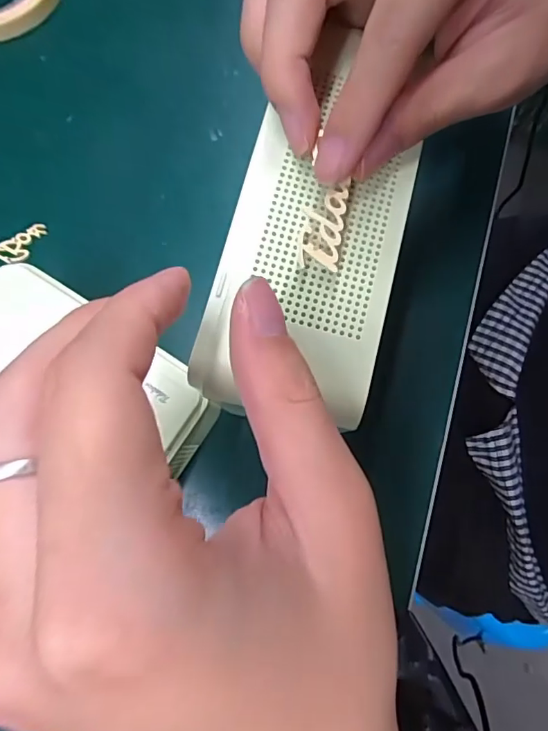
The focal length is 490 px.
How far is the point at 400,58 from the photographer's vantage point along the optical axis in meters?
0.122

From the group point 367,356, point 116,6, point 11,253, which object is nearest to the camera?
point 367,356

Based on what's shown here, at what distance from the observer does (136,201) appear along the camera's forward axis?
271 millimetres

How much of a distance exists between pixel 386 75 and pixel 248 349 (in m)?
0.082

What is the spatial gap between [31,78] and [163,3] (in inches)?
3.55

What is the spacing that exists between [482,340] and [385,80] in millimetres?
260

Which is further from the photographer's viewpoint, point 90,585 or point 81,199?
point 81,199

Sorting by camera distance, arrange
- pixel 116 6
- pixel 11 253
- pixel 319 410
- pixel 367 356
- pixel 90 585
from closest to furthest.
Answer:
pixel 90 585 < pixel 319 410 < pixel 367 356 < pixel 11 253 < pixel 116 6

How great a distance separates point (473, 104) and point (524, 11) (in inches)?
1.07

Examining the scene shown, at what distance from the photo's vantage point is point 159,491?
3.24 inches

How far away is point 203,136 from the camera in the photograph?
27.4 centimetres

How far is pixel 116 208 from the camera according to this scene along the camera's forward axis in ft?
0.889

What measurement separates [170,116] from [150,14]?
70 mm

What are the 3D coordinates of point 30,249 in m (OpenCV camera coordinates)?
(-0.125, -0.062, 0.266)

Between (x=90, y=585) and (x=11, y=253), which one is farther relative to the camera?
(x=11, y=253)

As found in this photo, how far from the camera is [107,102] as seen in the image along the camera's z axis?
282mm

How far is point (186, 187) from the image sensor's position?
0.269 meters

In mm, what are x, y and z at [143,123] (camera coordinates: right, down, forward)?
(-73, -140, 280)

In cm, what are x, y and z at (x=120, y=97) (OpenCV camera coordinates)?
(-8.7, -15.7, 28.3)

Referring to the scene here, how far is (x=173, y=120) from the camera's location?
0.914 ft

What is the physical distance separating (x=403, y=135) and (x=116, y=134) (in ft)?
0.643

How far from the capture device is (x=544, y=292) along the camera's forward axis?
1.136 ft
